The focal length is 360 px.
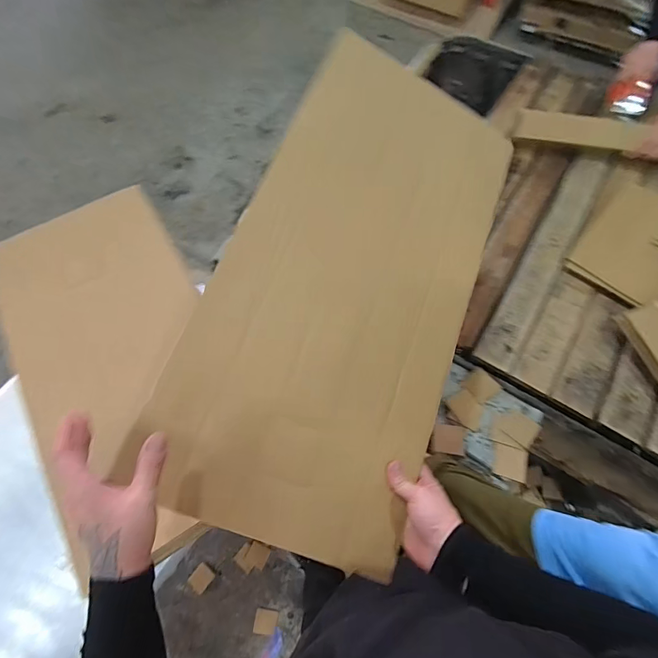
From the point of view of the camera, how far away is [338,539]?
42.8cm

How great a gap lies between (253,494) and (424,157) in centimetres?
55.1

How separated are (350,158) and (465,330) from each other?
1.758 feet

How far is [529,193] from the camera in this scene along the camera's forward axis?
3.417 ft

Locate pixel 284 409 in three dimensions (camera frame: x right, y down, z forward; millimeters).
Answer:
(-56, 101, 447)

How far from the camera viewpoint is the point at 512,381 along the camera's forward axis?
0.833 m

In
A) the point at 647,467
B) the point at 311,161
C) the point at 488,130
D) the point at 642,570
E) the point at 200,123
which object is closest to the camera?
the point at 642,570

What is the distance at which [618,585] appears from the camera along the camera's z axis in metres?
0.382

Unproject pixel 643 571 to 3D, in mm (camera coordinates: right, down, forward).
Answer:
(326, 252, 370)

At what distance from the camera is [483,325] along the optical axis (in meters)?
0.891

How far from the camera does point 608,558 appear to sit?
404 mm

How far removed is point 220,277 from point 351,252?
0.598 feet

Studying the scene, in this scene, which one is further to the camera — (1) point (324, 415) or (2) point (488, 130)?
(2) point (488, 130)

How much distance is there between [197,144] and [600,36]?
2257 mm

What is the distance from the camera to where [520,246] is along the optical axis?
3.198 feet

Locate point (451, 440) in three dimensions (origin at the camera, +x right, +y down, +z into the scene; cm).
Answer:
(27.8, 25.4, 81.1)

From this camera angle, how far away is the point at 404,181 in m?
0.556

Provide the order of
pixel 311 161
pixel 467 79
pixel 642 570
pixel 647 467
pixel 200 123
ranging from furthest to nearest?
pixel 200 123
pixel 467 79
pixel 647 467
pixel 311 161
pixel 642 570

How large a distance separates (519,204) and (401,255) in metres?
0.709

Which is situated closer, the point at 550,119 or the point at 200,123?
the point at 550,119

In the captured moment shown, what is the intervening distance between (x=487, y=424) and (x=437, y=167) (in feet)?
1.909

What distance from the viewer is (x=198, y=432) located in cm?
40.0

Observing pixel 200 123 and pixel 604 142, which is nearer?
pixel 604 142
